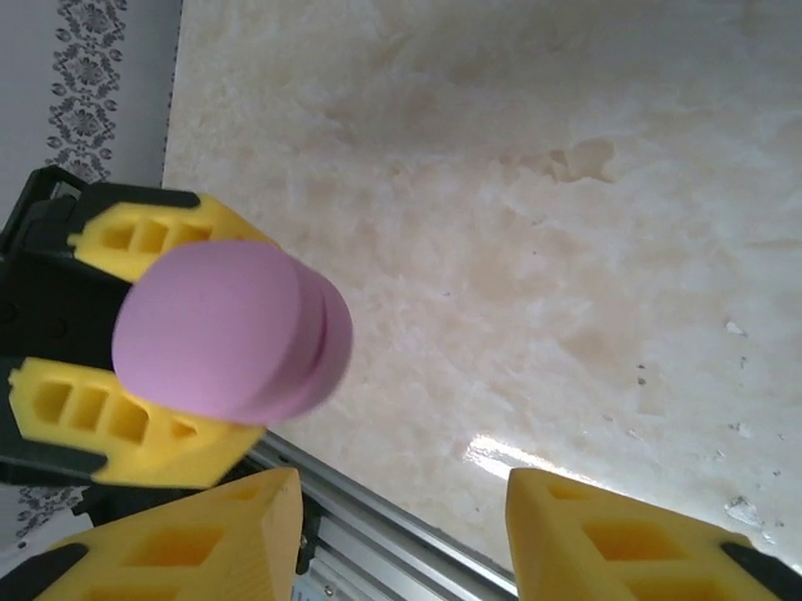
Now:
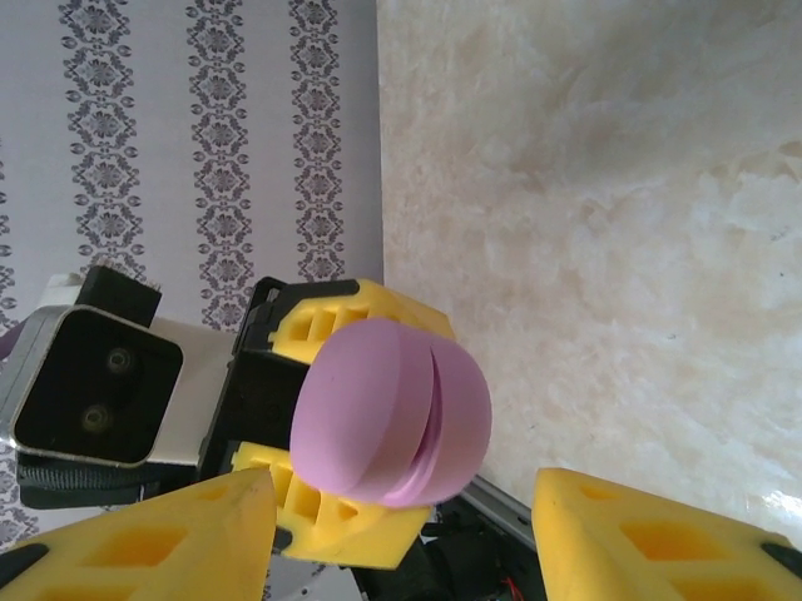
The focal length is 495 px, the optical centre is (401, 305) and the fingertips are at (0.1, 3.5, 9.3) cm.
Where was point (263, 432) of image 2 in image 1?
[49, 348]
